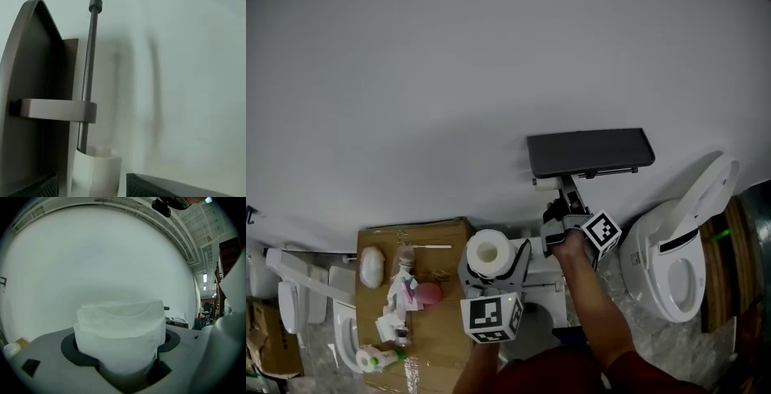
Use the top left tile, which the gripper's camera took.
Q: Work out whether the thin bar near [88, 71] or the point at [107, 67] is the more distant one.
(A) the thin bar near [88, 71] (B) the point at [107, 67]
A: B
Q: Of the point at [160, 71] and the point at [36, 36], which has the smaller depth?
(A) the point at [160, 71] (B) the point at [36, 36]
A: B
Q: between the point at [71, 35] and the point at [20, 87] which is further from camera
(A) the point at [20, 87] (B) the point at [71, 35]
A: B
Q: Report the depth value at the point at [126, 60].
(A) 20.1 cm (B) 9.7 cm
A: A
Q: Tell me the distance between the camera and the point at [163, 128].
(A) 18.4 cm (B) 11.0 cm
A: A
Q: Please estimate how far the thin bar near [88, 71] lies from the point at [160, 71].
(A) 13.0 cm (B) 6.8 cm (C) 24.9 cm
A: A
